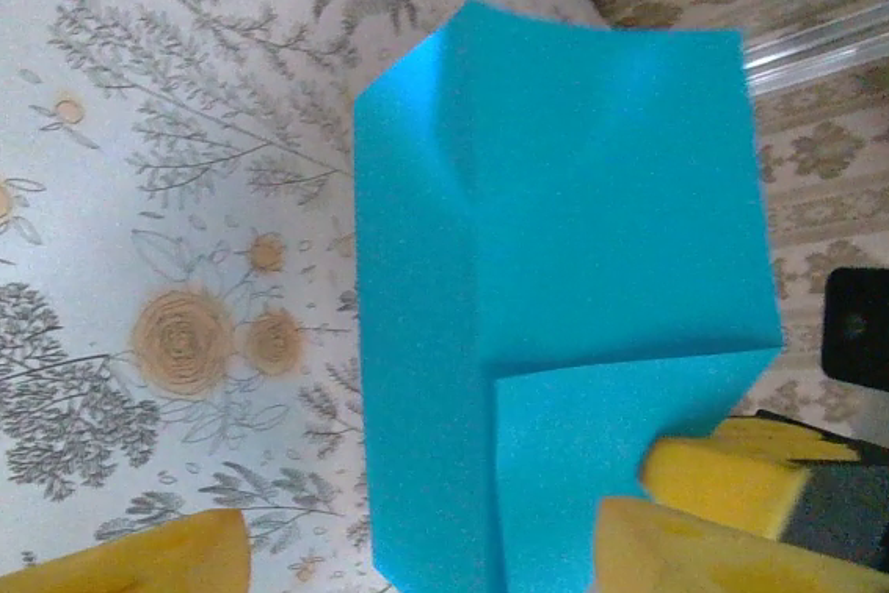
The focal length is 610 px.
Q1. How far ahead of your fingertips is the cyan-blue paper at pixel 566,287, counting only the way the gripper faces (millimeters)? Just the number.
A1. 82

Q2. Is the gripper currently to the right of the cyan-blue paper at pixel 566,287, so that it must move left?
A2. no

